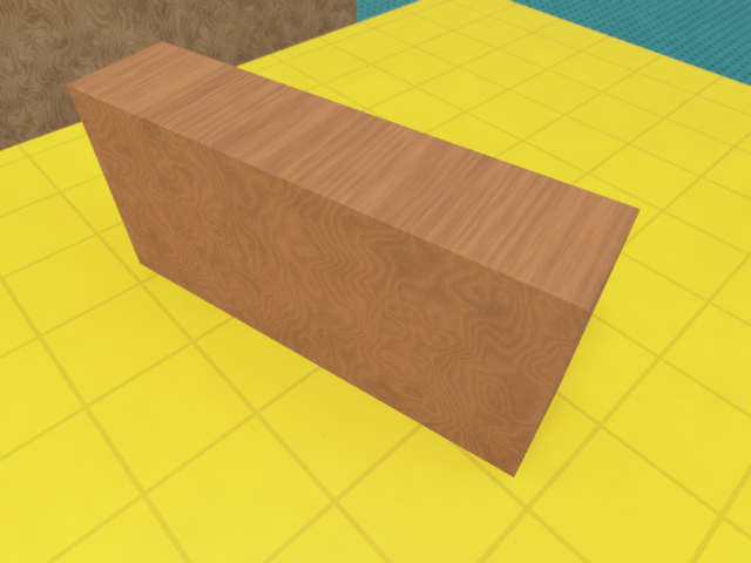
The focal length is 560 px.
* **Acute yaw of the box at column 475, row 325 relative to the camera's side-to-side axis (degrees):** 33
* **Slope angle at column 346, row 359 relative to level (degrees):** 90
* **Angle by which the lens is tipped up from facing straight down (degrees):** 44
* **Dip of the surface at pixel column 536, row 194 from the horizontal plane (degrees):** 0
